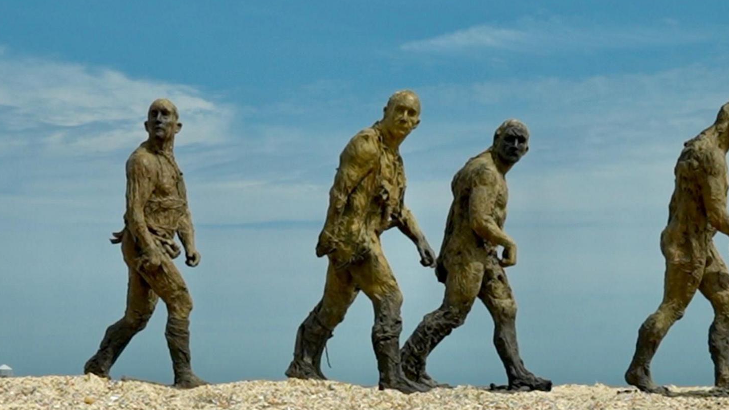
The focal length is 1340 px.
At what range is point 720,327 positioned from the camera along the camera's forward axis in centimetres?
1547

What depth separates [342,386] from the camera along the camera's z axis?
47.5 feet

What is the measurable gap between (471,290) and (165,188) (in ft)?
12.0

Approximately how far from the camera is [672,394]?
603 inches

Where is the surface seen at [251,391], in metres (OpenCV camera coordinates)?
(-1.15, 1.91, 13.69)

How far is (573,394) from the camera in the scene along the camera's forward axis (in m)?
15.1

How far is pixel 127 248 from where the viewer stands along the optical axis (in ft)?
49.5

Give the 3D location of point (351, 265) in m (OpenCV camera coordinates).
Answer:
(-0.15, 0.66, 14.49)

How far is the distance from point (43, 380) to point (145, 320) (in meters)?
1.53

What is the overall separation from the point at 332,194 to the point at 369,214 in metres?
0.46

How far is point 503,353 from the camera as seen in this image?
15.5 meters

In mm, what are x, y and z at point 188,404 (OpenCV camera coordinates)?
(-1650, 1875, 12547)

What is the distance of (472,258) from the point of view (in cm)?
1515

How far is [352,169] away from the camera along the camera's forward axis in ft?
46.9

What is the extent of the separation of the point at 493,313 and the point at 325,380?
6.77 feet

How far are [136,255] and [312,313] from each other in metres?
2.10

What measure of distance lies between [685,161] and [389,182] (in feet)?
11.3

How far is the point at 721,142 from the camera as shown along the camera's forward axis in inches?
607
